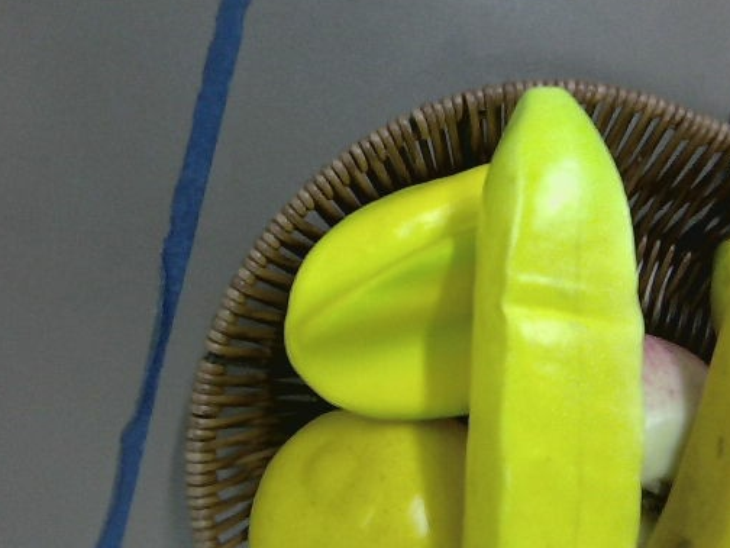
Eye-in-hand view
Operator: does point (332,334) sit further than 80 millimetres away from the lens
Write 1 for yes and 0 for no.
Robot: 1
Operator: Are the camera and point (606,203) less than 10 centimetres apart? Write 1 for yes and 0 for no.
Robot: 0
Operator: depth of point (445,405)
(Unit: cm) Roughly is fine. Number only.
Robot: 18
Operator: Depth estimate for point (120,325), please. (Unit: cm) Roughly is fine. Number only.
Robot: 24
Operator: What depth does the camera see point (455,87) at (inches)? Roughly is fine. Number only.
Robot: 10
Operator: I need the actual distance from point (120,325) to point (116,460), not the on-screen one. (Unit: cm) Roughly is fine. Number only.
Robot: 5
